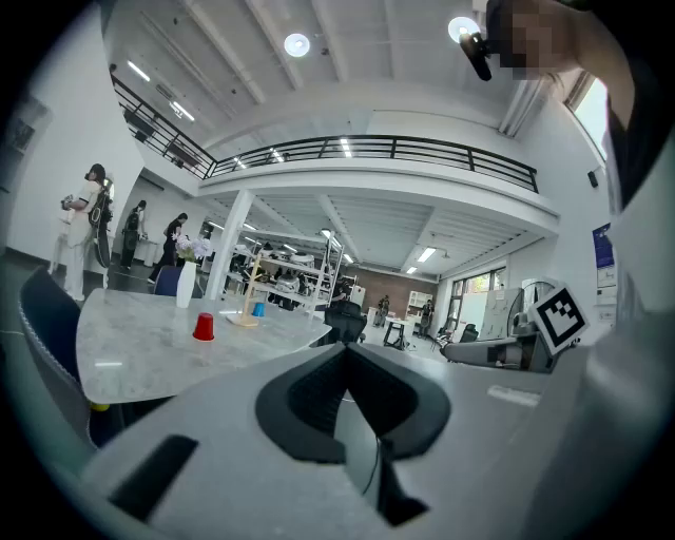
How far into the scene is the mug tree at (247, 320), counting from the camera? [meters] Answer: roughly 0.69m
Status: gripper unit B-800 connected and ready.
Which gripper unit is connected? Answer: The connected gripper unit is B-800.
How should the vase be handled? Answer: Grip it gently around the body and keep it upright so the flowers don't tip it over.
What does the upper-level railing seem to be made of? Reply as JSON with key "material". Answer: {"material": "metal"}
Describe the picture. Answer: A fisheye view shows a gripper in front of a marble-look table in a large white workspace with people standing around and a railed upper level.
